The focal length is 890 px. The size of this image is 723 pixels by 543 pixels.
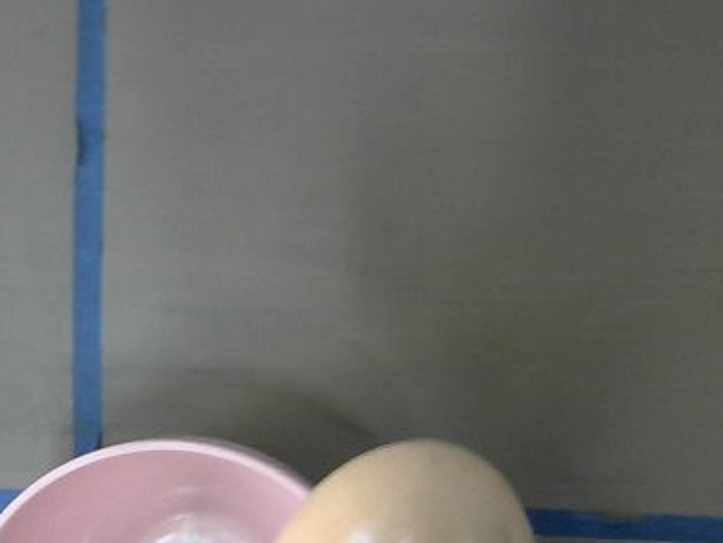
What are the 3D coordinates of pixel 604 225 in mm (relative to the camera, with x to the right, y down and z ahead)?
(82, -16, 308)

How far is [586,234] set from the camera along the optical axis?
30.8 cm

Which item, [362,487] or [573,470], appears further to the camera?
[573,470]

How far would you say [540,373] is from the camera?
31.3 centimetres

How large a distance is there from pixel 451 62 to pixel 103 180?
0.12 m

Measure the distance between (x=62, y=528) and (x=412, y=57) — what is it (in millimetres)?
194

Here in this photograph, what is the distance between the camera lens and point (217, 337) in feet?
1.02

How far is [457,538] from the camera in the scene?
0.14 metres

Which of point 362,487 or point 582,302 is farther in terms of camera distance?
point 582,302

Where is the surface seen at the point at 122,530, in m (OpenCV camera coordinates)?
(-0.082, 0.089, 0.301)

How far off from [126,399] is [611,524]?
17.7 cm

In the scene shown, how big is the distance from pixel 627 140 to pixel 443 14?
0.243 ft

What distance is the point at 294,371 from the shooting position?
1.025 ft

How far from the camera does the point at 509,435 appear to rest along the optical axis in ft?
1.03

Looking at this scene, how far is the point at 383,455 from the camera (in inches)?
5.92

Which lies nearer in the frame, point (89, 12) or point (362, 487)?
point (362, 487)

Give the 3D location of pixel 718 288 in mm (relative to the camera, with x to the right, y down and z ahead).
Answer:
(120, 6, 310)

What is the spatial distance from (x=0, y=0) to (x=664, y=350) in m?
0.26

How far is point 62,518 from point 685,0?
263 millimetres

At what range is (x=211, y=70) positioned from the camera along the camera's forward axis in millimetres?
303

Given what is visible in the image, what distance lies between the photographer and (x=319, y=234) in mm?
308
